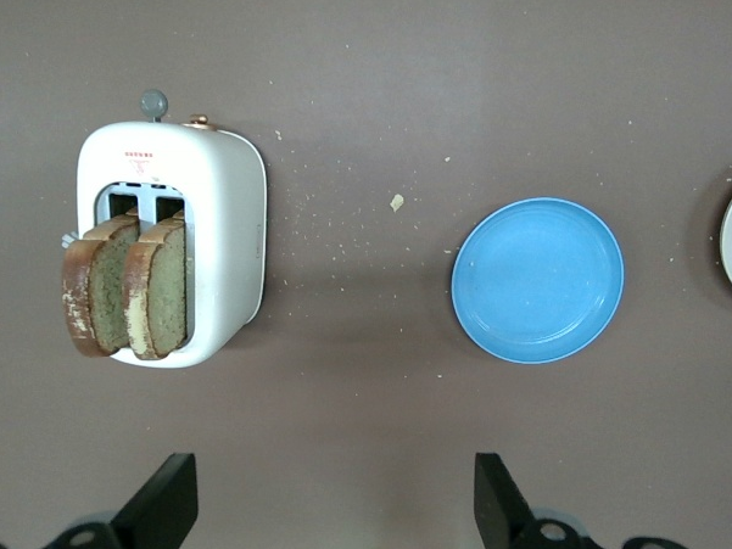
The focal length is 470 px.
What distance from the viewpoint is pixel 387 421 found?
616 millimetres

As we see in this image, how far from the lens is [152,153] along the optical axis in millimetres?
394

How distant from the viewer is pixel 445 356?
1.947 feet

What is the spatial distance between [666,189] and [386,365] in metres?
0.39

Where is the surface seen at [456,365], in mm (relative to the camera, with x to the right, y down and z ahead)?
(114, 116, 596)

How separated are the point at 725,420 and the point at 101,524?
72.8cm

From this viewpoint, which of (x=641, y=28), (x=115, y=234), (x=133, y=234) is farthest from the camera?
(x=641, y=28)

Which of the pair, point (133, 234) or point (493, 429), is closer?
point (133, 234)

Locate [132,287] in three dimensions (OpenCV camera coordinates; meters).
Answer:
(-0.170, 0.010, 0.341)

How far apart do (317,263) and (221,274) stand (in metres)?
0.17

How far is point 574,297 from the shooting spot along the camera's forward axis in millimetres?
566

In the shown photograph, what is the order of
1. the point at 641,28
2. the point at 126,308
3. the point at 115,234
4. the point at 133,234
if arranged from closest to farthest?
the point at 126,308
the point at 115,234
the point at 133,234
the point at 641,28

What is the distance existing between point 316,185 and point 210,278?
191 millimetres

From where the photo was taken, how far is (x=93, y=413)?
63.1 centimetres

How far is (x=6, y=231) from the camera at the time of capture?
1.907ft

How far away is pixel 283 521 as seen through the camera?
658 millimetres

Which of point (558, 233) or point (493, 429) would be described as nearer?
point (558, 233)

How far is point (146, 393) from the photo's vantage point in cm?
62.2

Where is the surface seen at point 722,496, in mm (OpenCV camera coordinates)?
(478, 297, 620)

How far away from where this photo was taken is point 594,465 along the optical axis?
618mm

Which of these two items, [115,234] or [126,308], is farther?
[115,234]

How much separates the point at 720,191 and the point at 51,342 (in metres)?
0.84

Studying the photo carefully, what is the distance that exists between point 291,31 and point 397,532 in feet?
2.16
